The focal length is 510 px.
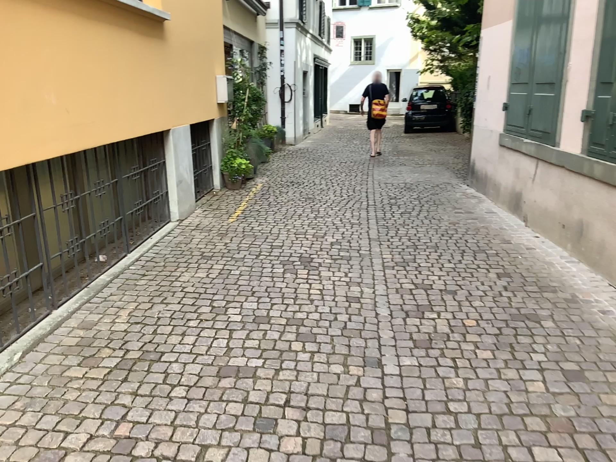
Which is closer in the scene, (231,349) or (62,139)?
(231,349)

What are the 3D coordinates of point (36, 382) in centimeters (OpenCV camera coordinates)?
(-133, 76, 256)

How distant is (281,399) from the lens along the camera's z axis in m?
2.47

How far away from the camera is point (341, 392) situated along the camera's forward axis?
2547 mm

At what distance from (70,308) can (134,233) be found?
4.20 feet

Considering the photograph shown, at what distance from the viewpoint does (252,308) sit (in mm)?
3459

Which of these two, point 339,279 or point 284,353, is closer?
point 284,353

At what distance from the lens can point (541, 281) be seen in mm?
3887

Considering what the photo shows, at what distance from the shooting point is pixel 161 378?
2.63 meters

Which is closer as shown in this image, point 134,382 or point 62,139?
point 134,382

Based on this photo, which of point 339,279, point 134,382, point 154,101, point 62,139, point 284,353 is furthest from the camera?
point 154,101

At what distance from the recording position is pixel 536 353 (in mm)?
2859

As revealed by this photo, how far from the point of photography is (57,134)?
3115 mm

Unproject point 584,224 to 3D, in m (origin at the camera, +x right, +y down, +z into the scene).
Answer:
(2.30, -0.06, 4.18)

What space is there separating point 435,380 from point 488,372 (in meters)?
0.30

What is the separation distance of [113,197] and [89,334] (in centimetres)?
140

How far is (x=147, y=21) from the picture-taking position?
14.8 feet

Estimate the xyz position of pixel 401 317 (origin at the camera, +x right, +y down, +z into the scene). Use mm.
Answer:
(649, 566, 3355)

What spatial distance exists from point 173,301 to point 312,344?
112 centimetres

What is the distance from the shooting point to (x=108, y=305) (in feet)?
11.3

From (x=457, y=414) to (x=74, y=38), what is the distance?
3151mm

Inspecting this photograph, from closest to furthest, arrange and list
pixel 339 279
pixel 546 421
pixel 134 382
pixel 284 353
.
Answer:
pixel 546 421 < pixel 134 382 < pixel 284 353 < pixel 339 279

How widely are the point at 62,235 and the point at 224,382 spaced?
169cm
